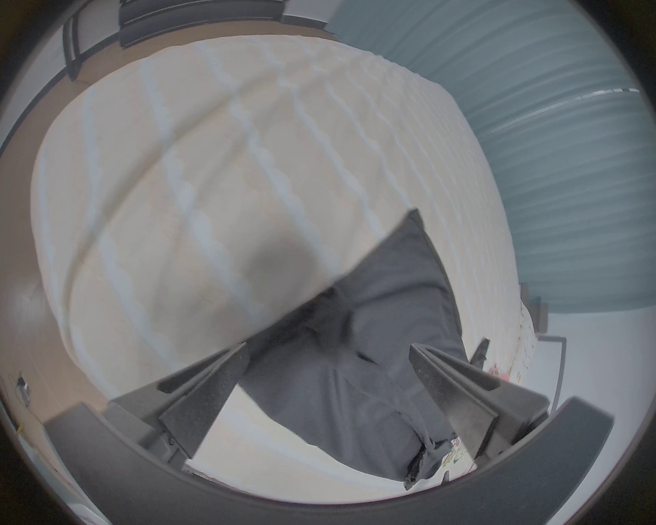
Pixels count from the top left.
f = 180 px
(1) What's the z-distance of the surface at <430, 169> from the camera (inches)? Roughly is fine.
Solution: Somewhere near 11 inches.
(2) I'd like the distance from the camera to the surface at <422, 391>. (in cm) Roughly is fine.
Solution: The surface at <422, 391> sits about 22 centimeters away.
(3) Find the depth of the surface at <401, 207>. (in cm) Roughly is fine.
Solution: 23 centimeters, roughly.
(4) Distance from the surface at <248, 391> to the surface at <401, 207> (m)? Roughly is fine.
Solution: They're about 0.27 meters apart.
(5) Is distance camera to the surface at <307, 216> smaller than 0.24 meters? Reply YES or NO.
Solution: YES.
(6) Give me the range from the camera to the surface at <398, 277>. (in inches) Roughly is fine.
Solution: It's 8 inches away.
